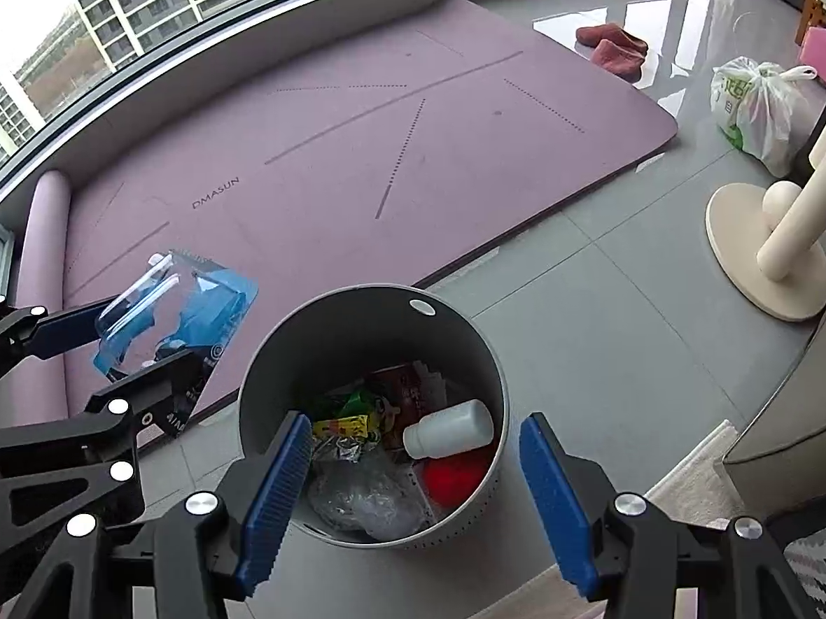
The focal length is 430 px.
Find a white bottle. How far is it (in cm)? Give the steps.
Pixel: (456, 429)
Opposite edges: (440, 411), (455, 453)
Span in pixels = √((455 - 440)² + (453 - 411)²) = 45 px
Real span ≈ 4.2 cm
Distance from the camera = focal length × real span / span in pixels = 430 × 4.2 / 45 = 40.1 cm
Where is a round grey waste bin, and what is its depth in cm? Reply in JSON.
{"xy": [354, 331], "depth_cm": 43.4}
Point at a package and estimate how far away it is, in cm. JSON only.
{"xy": [755, 98], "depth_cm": 67.1}
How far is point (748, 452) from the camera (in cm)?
37.7
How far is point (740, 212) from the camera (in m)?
0.68
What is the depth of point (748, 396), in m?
0.54
